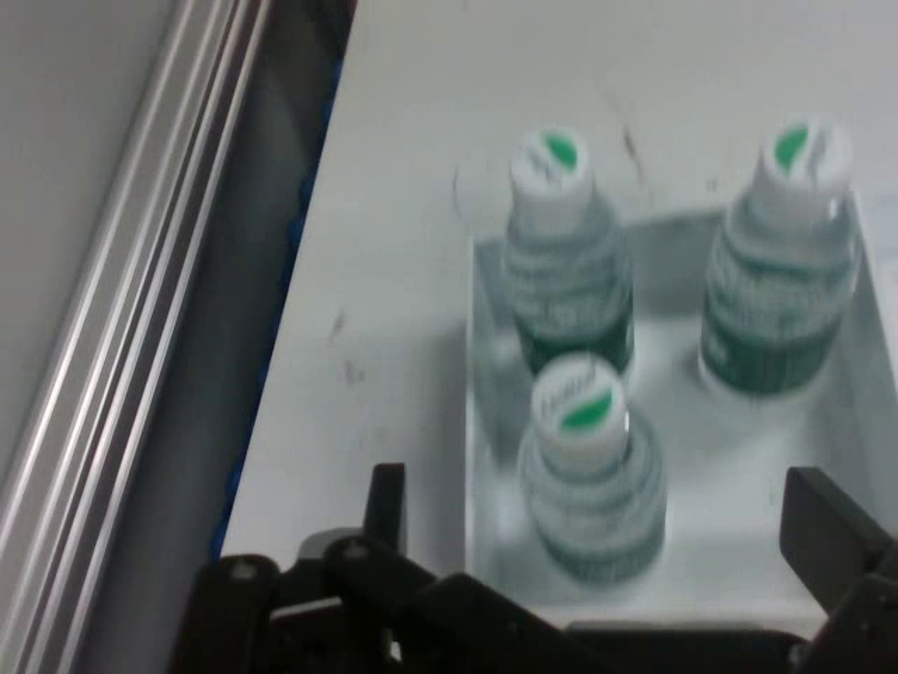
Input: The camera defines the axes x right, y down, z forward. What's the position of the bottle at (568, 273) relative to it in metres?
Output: (0.051, -0.027, 0.361)
